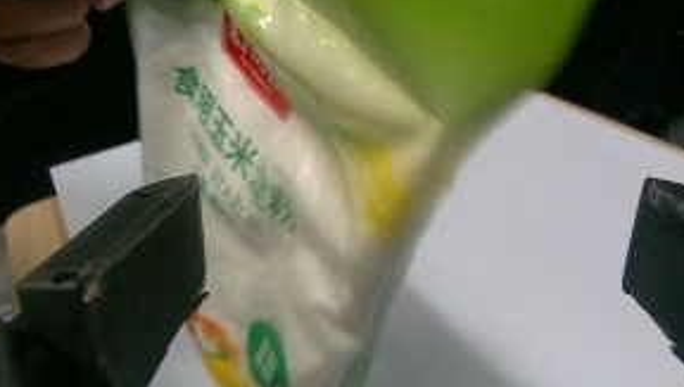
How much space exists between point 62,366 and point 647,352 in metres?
0.33

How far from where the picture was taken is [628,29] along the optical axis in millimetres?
1434

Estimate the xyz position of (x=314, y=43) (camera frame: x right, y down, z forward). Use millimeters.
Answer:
(-6, -35, 122)

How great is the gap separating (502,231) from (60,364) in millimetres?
380

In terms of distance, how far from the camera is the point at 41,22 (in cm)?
20.0

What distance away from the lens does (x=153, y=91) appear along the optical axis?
16.5 centimetres

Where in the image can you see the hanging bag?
(276,214)

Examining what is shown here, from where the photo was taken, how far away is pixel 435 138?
0.12 metres

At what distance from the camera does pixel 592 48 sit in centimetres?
151.8

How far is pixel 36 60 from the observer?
8.36 inches

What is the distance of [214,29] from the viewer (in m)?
0.14

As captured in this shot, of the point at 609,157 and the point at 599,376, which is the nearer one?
the point at 599,376

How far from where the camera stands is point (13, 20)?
0.20 metres

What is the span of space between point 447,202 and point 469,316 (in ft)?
0.41

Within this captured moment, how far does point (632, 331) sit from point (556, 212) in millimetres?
123

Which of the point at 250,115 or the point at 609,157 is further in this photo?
the point at 609,157

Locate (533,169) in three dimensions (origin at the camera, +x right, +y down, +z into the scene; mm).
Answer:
(177, -22, 471)

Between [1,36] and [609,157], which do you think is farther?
[609,157]
